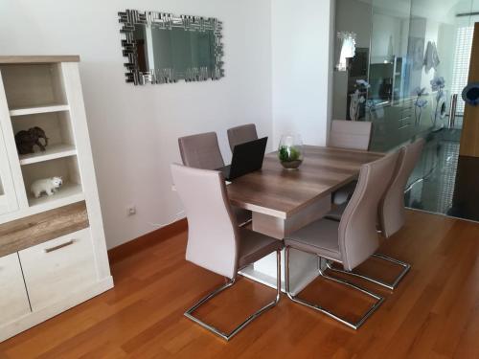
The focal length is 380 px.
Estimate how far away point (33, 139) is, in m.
2.402
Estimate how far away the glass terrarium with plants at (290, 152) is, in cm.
274.8
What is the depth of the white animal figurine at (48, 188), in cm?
251.8
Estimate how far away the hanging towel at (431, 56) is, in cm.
402.7
